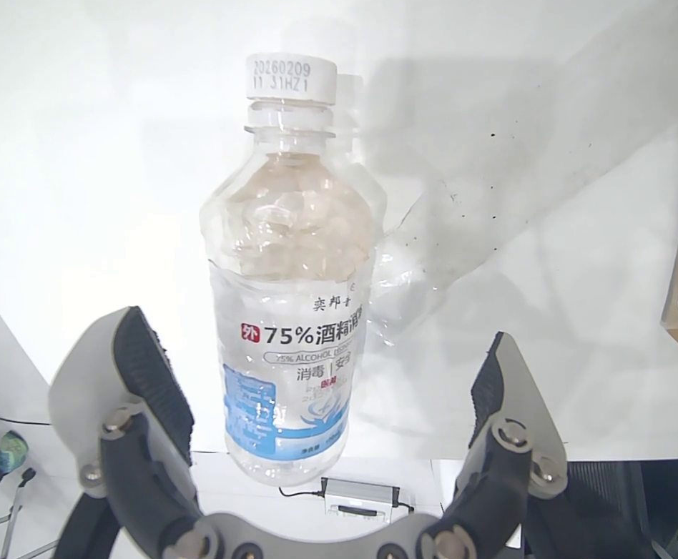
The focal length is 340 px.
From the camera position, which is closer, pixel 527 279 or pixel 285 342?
pixel 285 342

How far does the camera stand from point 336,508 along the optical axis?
1168 millimetres

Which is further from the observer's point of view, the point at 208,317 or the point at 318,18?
the point at 208,317

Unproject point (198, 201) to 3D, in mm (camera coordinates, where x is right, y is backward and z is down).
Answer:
(-69, -168, -38)

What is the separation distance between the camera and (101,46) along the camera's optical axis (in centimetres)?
14.4

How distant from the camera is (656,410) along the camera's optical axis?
184 millimetres

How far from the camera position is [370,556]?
5.4cm

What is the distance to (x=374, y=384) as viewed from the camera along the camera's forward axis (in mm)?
202

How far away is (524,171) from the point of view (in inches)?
5.69

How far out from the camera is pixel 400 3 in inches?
5.02

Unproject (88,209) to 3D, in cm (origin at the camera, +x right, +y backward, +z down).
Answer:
(-13.4, -17.7, -3.8)

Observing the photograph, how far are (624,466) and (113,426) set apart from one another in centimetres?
83.4

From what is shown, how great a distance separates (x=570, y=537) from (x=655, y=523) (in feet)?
2.841

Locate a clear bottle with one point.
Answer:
[286,283]

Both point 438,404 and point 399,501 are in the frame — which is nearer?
point 438,404

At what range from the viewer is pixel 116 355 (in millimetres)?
87

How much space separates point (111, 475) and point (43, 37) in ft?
0.617

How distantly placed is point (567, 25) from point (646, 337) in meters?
0.145
